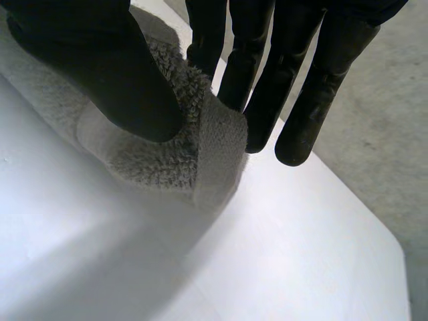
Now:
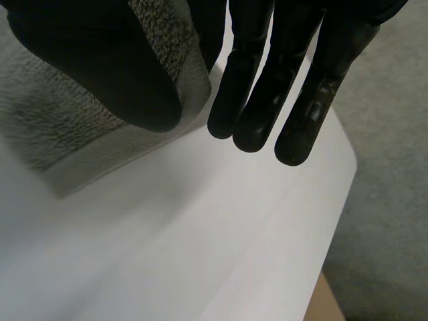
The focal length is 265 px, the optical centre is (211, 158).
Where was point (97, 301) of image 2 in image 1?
out of view
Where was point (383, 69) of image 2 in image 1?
[392, 155]
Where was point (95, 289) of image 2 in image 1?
out of view
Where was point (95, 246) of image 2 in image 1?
out of view
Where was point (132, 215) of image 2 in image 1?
out of view
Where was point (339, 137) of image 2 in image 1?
[372, 225]
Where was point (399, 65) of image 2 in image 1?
[405, 149]
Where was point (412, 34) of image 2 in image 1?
[406, 123]
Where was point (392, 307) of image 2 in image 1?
out of view
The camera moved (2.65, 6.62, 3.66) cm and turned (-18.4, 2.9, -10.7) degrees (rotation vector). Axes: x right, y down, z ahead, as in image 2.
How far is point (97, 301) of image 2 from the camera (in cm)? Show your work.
Same point in image 1: out of view, so can't triangulate
Depth ~ 17.3 cm
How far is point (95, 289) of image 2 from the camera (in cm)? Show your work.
Same point in image 1: out of view, so can't triangulate
Depth ~ 17.3 cm
